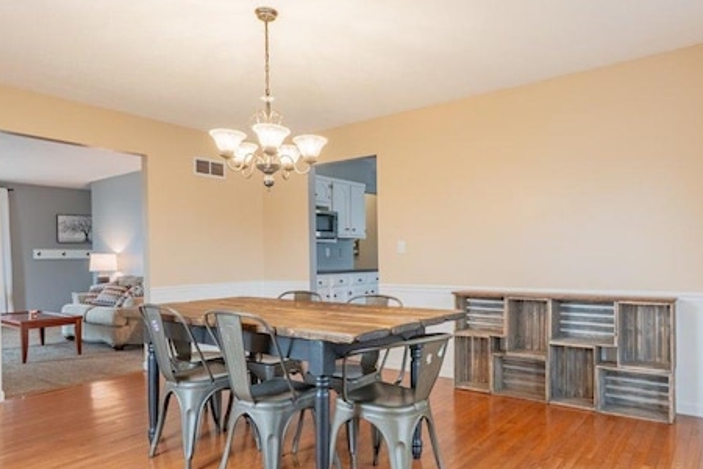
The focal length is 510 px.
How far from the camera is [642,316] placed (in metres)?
3.51

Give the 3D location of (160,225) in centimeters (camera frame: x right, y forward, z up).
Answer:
(-193, 525, 9)

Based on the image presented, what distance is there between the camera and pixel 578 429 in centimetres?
315

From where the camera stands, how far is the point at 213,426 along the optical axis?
344 centimetres

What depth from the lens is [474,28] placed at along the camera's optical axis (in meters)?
3.12

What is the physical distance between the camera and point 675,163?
135 inches

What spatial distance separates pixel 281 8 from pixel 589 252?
2806 mm

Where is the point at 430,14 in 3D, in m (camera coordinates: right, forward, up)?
(0.47, 2.95, 1.29)

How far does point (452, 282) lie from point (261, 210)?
269 cm

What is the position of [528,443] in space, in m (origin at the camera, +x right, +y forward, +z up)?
(1.05, 2.94, -1.23)

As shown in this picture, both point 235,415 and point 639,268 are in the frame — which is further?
point 639,268

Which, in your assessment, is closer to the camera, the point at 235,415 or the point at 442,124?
the point at 235,415

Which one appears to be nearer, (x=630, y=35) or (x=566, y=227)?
(x=630, y=35)

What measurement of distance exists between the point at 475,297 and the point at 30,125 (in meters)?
4.00

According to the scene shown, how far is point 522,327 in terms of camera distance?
4.09 meters

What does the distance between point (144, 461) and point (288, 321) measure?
120cm

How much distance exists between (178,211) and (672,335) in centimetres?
458

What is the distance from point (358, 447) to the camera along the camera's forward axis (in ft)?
9.59

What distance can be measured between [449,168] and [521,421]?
7.50ft

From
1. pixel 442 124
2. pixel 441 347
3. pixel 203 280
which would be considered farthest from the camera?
pixel 203 280

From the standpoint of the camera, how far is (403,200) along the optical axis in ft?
16.4

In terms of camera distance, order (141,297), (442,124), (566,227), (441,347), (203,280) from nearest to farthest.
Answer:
(441,347) → (566,227) → (442,124) → (203,280) → (141,297)

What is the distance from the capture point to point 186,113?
501cm
